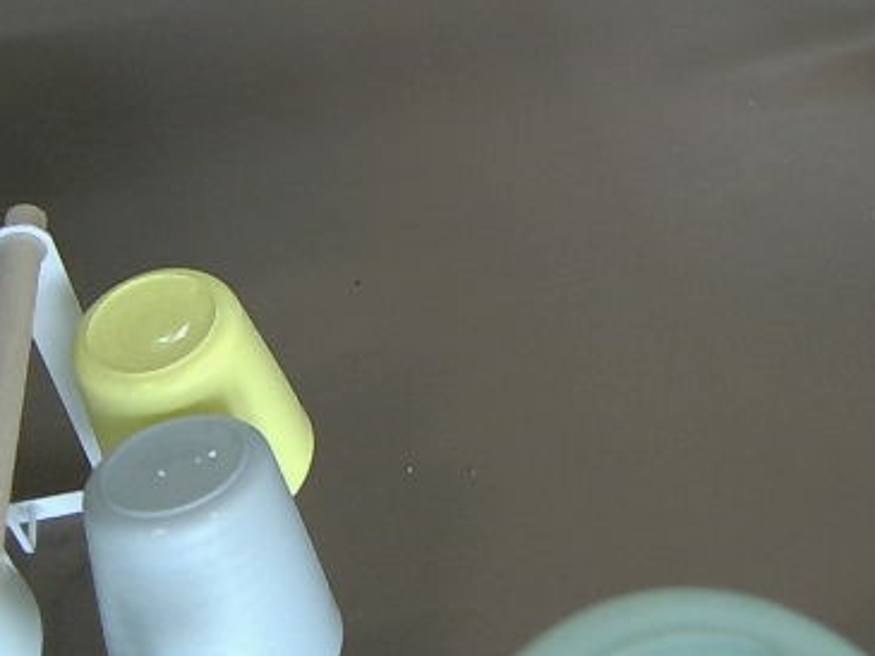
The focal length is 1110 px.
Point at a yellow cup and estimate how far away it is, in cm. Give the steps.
Location: (166, 345)
Edge pixels: (75, 344), (293, 392)
Size in the image = sqrt((293 - 75)**2 + (392 - 344)**2) = 223 px
Real size ~ 7.8 cm
Distance = focal length * real size / size in the image = 1110 * 7.8 / 223 = 38.8 cm
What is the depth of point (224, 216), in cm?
64.3
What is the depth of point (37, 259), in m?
0.38
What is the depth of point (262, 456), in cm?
34.6
